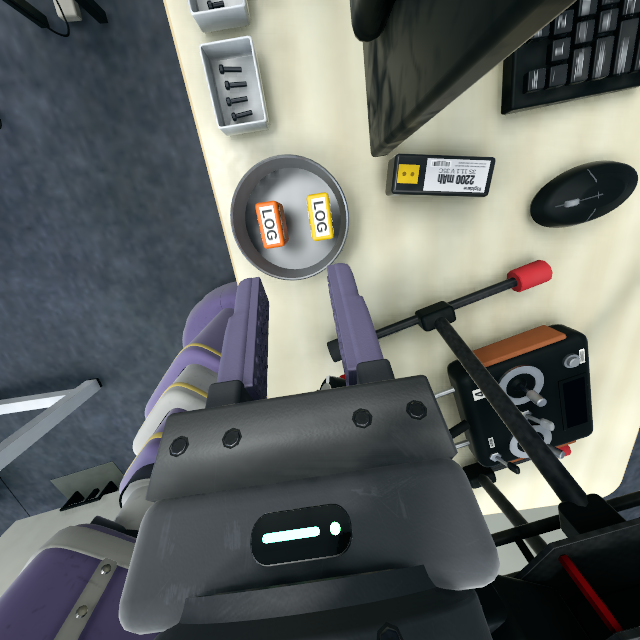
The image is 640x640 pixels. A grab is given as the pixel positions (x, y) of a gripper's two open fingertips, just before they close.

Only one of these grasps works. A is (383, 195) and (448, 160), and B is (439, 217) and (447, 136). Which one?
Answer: B

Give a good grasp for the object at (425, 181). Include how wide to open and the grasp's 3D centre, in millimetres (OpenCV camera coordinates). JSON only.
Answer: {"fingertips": [[429, 207], [438, 147]], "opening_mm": 57, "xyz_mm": [120, -149, 288]}

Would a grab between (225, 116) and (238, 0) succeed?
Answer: No

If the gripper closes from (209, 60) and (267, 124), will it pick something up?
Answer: No

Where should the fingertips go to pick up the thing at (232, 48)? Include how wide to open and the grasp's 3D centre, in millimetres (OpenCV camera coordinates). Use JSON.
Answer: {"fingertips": [[203, 99], [275, 87]], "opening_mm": 69, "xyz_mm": [-76, -214, 258]}

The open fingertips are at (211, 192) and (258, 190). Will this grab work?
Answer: No

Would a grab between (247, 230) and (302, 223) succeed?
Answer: Yes

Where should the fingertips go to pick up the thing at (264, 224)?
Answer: [[253, 227], [295, 221]]

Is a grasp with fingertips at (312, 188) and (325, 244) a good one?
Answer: Yes

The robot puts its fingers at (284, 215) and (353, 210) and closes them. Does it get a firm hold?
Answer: No

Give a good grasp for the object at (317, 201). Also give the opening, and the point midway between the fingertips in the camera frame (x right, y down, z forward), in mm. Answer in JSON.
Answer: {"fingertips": [[298, 220], [339, 215]], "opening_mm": 42, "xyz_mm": [-1, -102, 272]}

